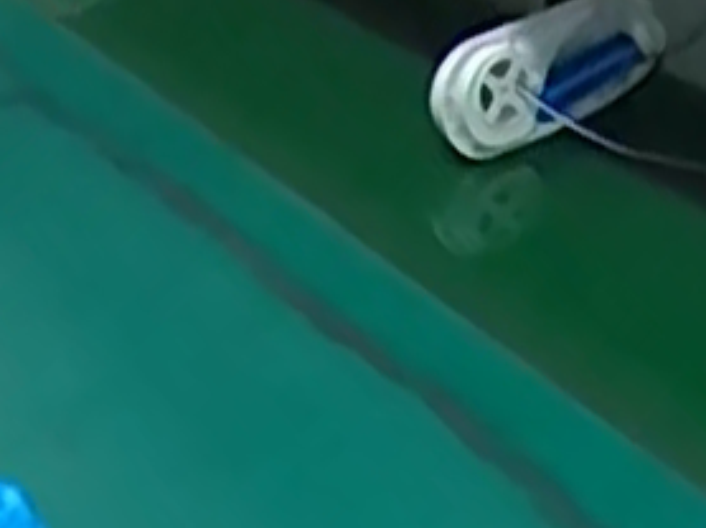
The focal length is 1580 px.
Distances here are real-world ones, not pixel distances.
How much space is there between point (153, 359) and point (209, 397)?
2.36 inches

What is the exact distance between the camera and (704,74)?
2.651 feet

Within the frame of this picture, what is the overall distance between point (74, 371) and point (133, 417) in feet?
0.15

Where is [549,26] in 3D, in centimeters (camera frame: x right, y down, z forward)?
(8.7, -10.4, 71.4)

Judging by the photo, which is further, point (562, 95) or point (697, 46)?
point (697, 46)

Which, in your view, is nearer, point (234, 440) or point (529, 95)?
point (529, 95)

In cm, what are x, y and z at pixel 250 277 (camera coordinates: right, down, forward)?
(-4.7, 0.7, 72.5)

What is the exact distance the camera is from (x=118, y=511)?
0.80 metres

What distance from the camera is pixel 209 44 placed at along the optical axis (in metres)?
1.21

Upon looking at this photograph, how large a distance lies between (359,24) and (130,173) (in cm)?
61.9

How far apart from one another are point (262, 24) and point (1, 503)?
34.81 inches

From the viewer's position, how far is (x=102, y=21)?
1111 millimetres

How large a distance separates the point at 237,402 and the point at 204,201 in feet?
0.42

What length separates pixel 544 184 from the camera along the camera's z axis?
0.73 metres

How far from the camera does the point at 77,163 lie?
2.293 feet

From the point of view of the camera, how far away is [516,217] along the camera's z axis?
727mm

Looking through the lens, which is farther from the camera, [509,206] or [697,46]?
[697,46]

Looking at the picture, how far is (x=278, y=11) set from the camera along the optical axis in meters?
1.25

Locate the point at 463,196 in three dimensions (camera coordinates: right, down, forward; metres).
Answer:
(0.049, -0.029, 0.711)

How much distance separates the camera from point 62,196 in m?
0.71

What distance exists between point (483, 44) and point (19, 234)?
0.720 ft
